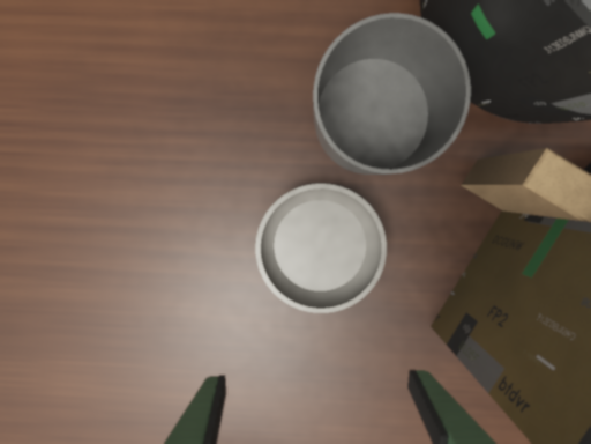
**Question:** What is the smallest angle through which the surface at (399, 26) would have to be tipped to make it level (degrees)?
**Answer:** Approx. 90°.

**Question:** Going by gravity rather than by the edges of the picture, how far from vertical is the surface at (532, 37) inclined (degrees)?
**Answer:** Approx. 2°.

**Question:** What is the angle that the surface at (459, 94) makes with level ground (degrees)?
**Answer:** Approx. 89°.

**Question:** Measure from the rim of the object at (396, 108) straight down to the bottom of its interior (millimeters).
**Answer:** Approx. 39 mm.

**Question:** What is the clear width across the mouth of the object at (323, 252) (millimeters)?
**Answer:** Approx. 54 mm.

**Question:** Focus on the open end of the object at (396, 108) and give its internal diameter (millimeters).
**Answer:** Approx. 51 mm.

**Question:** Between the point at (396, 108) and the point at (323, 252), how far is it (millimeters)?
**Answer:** Approx. 73 mm.

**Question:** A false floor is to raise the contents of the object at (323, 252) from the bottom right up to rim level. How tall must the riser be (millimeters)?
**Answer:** Approx. 9 mm.

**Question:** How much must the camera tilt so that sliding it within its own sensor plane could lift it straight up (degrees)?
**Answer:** Approx. 84°.

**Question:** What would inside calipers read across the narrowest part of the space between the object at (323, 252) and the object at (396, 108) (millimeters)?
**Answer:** Approx. 8 mm.

